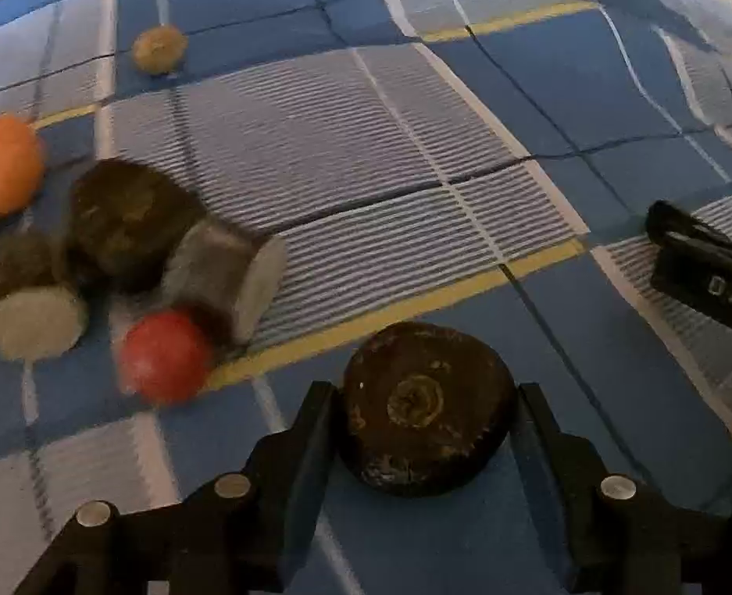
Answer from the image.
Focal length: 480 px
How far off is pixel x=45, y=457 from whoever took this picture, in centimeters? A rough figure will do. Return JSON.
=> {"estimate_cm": 12}
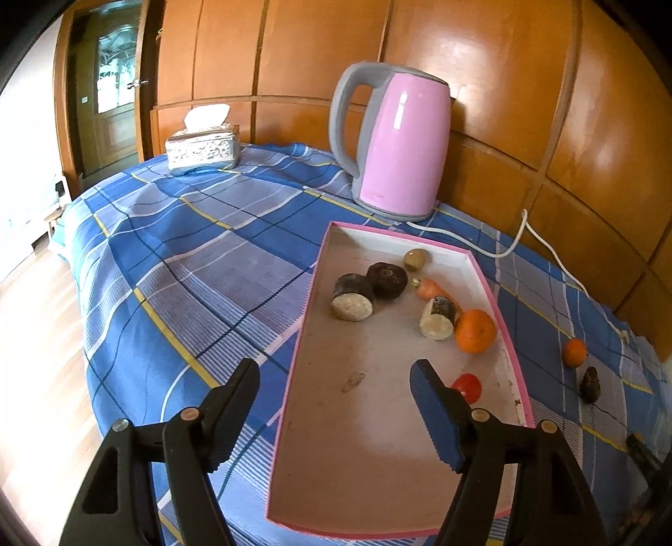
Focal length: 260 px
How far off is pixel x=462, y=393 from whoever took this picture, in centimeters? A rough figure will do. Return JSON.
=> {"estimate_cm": 17}
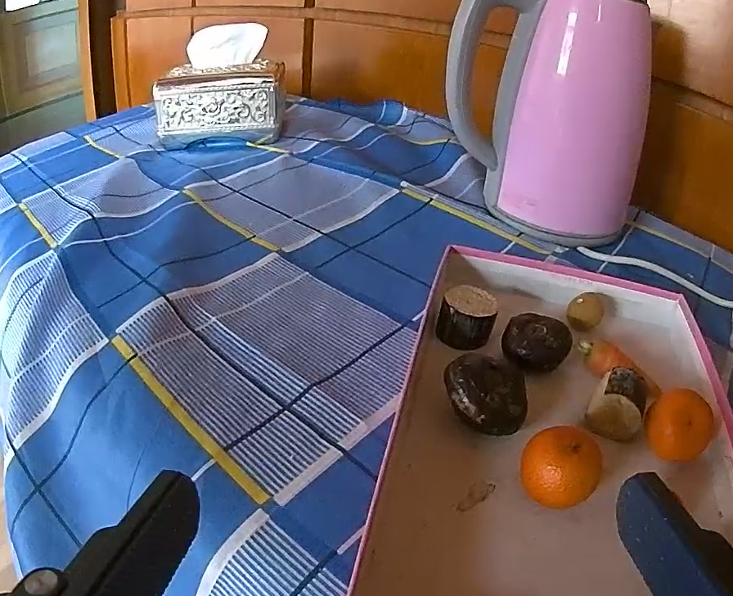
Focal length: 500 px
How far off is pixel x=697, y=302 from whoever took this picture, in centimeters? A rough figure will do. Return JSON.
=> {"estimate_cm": 37}
